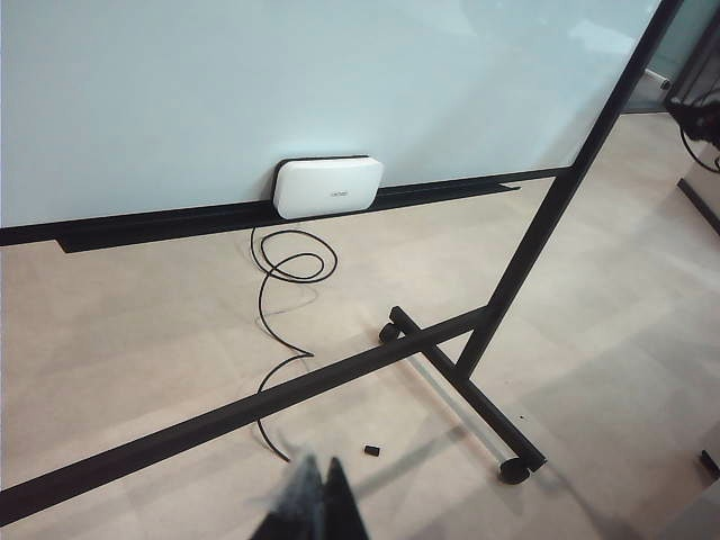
**Question:** Operator check: the whiteboard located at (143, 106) left or right of TCP?
a. right b. left
**Answer:** b

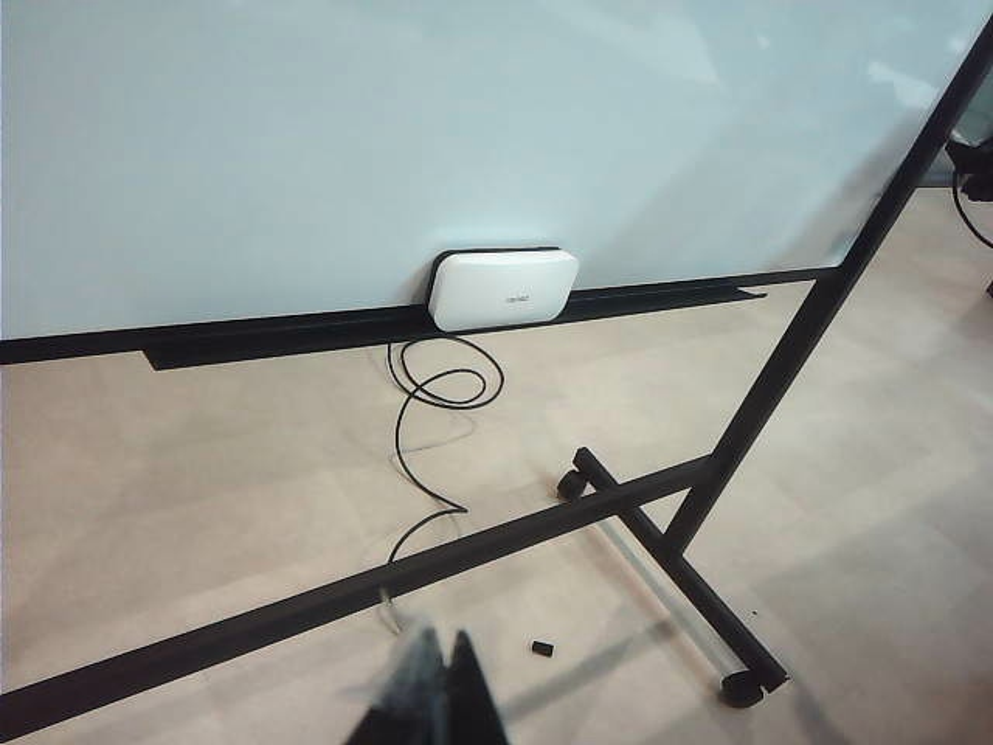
**Question:** Operator check: the whiteboard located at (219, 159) left or right of TCP?
a. right b. left
**Answer:** b

